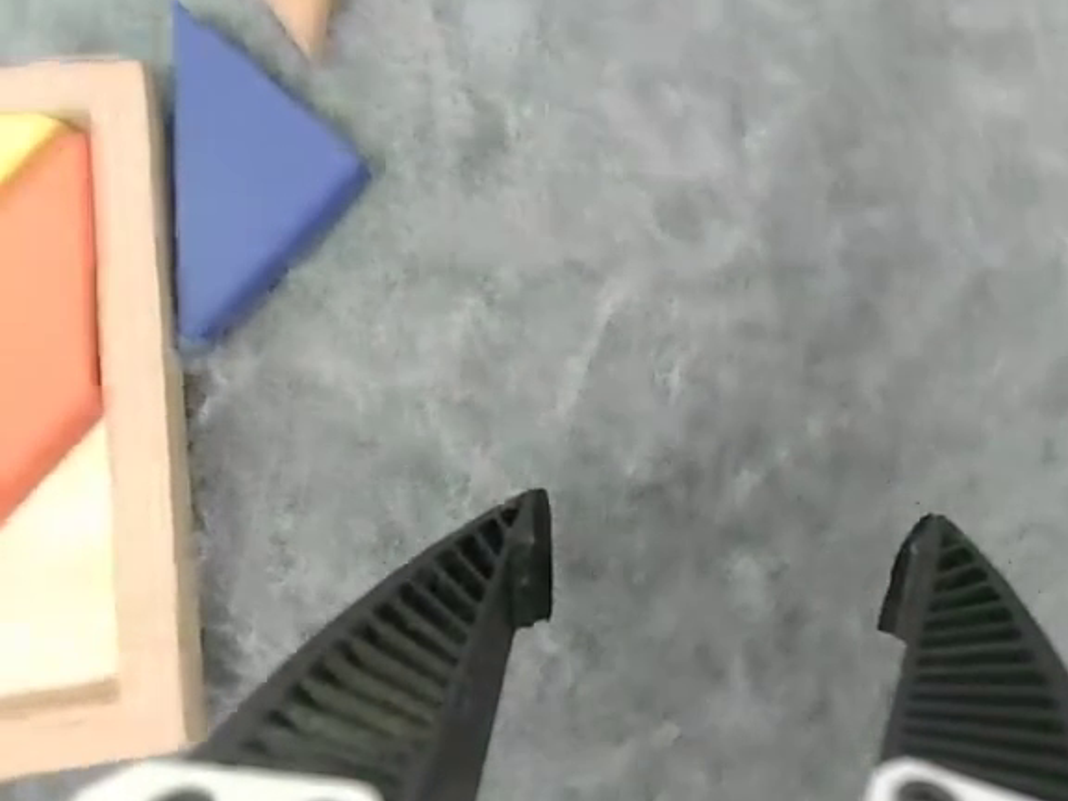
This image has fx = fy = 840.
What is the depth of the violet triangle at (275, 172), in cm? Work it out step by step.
True size ≈ 3.5 cm
Endpoints: (171, 177), (367, 168)
Size in the image = √((367 - 171)² + (177 - 168)²) = 196 px
Distance from the camera = focal length · true size / size in the image = 840 · 3.5 / 196 = 15.0 cm
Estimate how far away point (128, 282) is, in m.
0.149
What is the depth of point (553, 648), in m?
0.154
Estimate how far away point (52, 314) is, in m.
0.146
